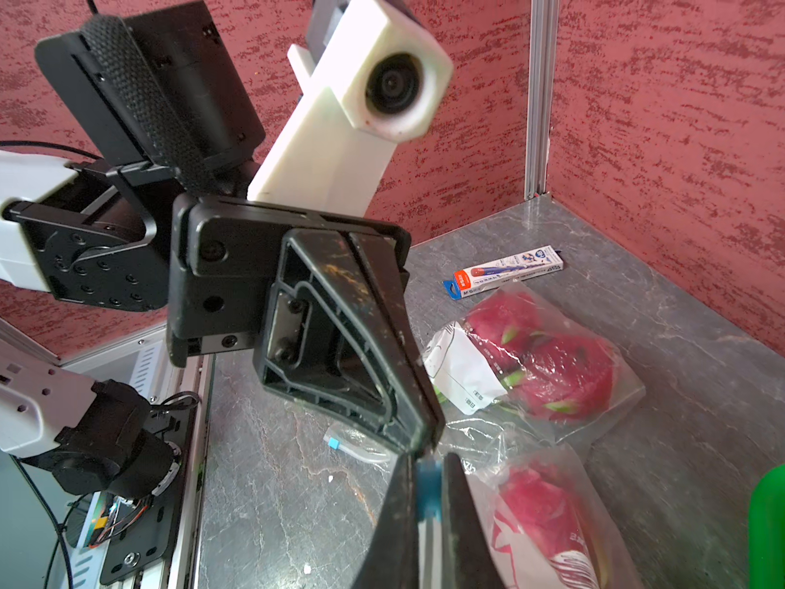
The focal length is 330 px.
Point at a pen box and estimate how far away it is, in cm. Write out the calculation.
Pixel: (506, 270)
Opposite edges: (446, 288), (560, 256)
Apparent span = √((560 - 446)² + (288 - 256)²) = 118 px
Real span ≈ 20.4 cm
Distance = focal length × real span / apparent span = 330 × 20.4 / 118 = 57.1 cm
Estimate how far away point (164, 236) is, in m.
0.180
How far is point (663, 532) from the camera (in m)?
0.313
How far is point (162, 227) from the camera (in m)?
0.179
